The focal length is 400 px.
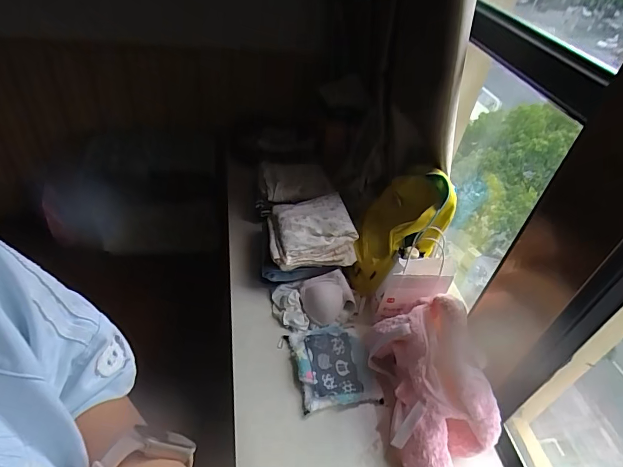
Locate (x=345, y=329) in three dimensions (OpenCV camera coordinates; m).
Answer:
(0.096, 0.270, 1.130)

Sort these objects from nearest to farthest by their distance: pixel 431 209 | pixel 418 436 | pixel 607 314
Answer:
pixel 607 314 → pixel 418 436 → pixel 431 209

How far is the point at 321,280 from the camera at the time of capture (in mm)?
1204

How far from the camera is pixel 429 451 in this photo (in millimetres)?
815

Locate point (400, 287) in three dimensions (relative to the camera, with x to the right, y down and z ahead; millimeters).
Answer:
(233, 141, 1062)

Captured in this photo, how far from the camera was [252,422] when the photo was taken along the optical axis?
3.042ft

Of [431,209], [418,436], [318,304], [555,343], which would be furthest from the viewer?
[318,304]

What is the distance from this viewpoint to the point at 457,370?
2.732ft

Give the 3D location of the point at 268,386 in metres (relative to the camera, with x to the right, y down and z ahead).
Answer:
(-0.106, 0.378, 0.998)

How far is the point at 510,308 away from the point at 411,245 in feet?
0.936

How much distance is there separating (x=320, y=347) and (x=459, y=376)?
37.3 cm

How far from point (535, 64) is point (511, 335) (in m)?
0.806

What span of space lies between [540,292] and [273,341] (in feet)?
2.313

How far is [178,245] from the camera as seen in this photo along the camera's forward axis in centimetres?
202.5

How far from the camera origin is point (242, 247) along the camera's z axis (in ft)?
4.870

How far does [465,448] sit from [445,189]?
2.026 ft

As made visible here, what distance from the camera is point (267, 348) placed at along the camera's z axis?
3.529 feet

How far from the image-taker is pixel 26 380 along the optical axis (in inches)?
8.41

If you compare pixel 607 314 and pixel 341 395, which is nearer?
pixel 607 314

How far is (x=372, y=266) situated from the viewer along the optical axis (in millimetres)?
1178

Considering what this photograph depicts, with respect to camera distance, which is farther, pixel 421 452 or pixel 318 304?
pixel 318 304

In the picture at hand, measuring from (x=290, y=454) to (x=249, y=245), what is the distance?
2.477 ft

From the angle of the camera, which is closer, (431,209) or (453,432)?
(453,432)
